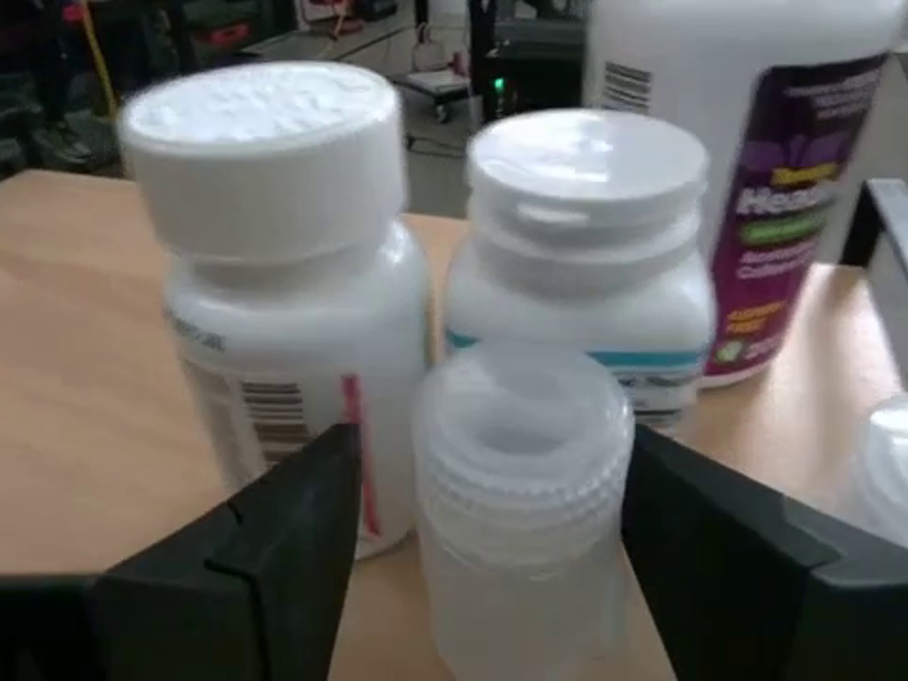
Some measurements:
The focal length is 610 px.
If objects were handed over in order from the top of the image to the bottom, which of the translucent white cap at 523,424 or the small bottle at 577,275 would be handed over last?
the translucent white cap
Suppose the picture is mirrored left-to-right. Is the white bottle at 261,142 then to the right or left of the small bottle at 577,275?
right
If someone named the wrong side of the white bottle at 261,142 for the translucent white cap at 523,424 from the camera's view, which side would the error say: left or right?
left
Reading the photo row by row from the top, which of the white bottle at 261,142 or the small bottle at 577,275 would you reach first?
the white bottle
